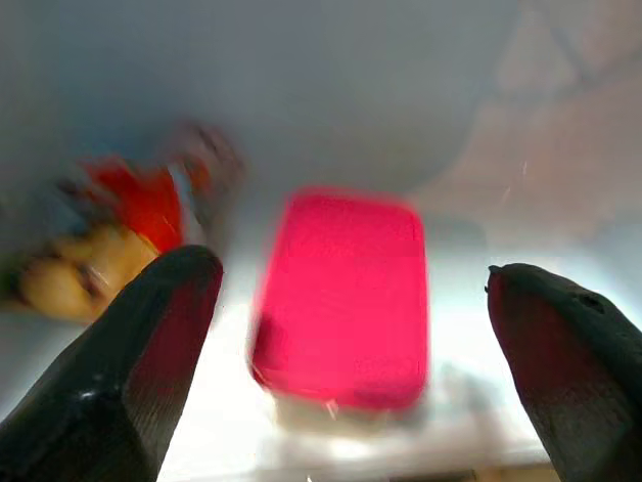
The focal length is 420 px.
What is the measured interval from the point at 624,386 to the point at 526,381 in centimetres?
2.5

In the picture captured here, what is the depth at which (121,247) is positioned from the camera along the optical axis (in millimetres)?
183

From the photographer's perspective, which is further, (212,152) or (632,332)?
(212,152)

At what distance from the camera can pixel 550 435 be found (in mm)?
76

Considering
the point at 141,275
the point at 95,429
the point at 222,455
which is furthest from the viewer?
the point at 222,455

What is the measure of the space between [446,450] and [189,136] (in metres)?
0.202

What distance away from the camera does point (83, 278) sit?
17.8 centimetres

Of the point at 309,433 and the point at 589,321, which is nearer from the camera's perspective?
the point at 589,321

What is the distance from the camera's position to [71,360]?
6.1cm

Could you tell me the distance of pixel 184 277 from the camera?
0.080m

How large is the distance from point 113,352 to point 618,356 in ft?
0.249

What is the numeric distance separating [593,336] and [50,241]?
21.9 cm

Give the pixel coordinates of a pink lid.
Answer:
[341, 296]

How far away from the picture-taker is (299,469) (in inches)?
7.04

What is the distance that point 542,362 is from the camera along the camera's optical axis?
0.078 m

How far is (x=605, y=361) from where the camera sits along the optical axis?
0.064 meters

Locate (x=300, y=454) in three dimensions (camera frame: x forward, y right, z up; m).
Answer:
(0.182, -0.009, -0.093)

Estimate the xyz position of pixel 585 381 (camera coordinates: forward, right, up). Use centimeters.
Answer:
(6.7, 4.3, -2.3)
